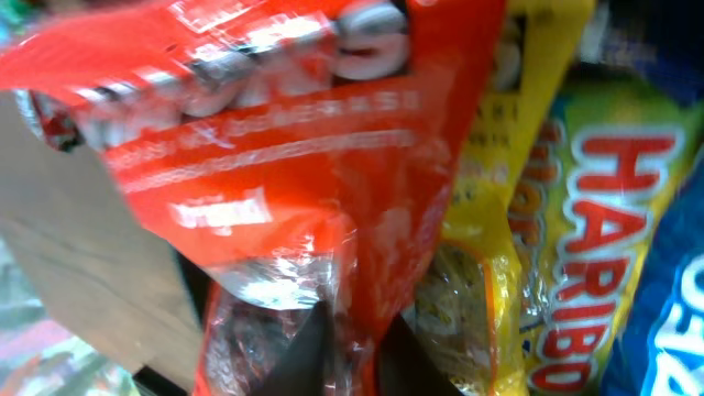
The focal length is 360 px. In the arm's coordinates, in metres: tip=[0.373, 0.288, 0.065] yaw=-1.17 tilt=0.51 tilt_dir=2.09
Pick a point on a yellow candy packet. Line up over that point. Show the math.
Yellow candy packet: at (468, 296)
Where the gripper would land: (433, 207)
Gap right in the picture: about 0.026 m
Gap up in the picture: about -0.001 m
Picture right, in the arm's axes = (cos(yaw), sin(yaw)) = (cos(-1.17), sin(-1.17)) = (0.390, -0.921)
Picture up, in the arm's axes = (-sin(yaw), cos(yaw)) = (0.921, 0.390)
Move = gap right * picture right + gap up * picture up = 0.026 * (0.390, -0.921) + (-0.001) * (0.921, 0.390) = (0.009, -0.024) m
New position = tip + move = (0.373, 0.288) + (0.009, -0.024) = (0.382, 0.264) m
Length of the move = sqrt(0.009^2 + (-0.024)^2) = 0.026 m
Lined up to begin with (within 0.02 m)? 0.026 >= 0.02, so no
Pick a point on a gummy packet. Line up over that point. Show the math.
Gummy packet: at (617, 144)
Where the gripper would land: (433, 207)
Gap right in the picture: about 0.052 m
Gap up in the picture: about 0.042 m
Picture right, in the arm's axes = (cos(yaw), sin(yaw)) = (cos(-1.17), sin(-1.17)) = (0.390, -0.921)
Picture up, in the arm's axes = (-sin(yaw), cos(yaw)) = (0.921, 0.390)
Move = gap right * picture right + gap up * picture up = 0.052 * (0.390, -0.921) + 0.042 * (0.921, 0.390) = (0.059, -0.032) m
New position = tip + move = (0.373, 0.288) + (0.059, -0.032) = (0.432, 0.256) m
Length of the move = sqrt(0.059^2 + (-0.032)^2) = 0.067 m
Lined up to begin with (within 0.02 m)? 0.067 >= 0.02, so no
